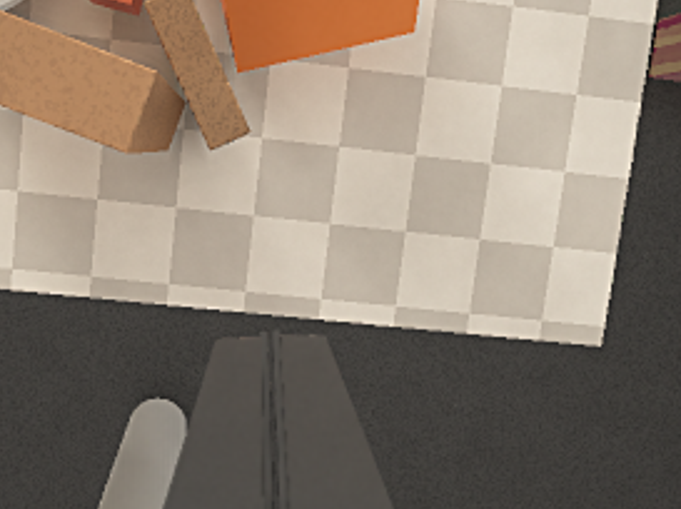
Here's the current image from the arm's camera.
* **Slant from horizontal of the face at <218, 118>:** 0°
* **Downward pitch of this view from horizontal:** 79°
